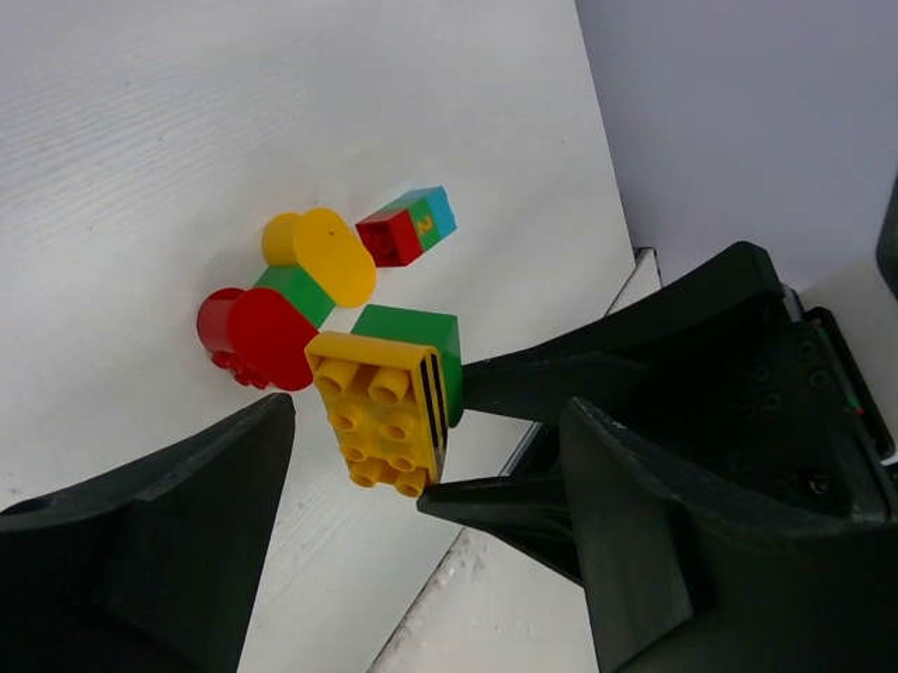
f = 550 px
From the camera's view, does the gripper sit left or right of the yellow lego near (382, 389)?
Right.
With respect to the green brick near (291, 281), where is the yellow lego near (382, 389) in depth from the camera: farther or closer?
Closer.
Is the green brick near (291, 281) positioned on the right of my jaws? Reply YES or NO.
NO.
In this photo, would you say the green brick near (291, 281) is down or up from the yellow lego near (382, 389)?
Up.
